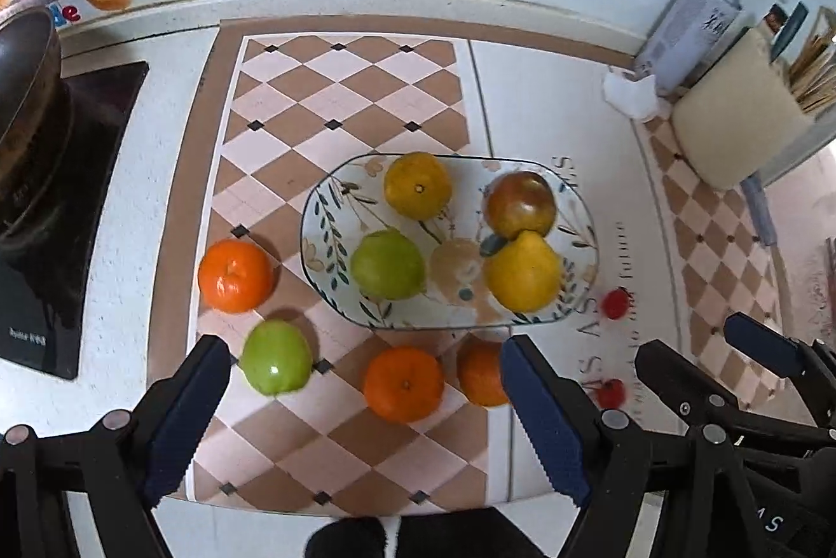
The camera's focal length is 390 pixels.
Project the centers of the yellow pear-shaped fruit at <523, 273> and the green fruit at <389, 270> onto the image's horizontal axis. Which end of the resulting interval, left or right, comes from the green fruit at <389, 270>? left
Project the centers of the green fruit at <389, 270> and the yellow pear-shaped fruit at <523, 273> onto the image's horizontal axis. Which end of the resulting interval, left or right, comes from the yellow pear-shaped fruit at <523, 273>? right
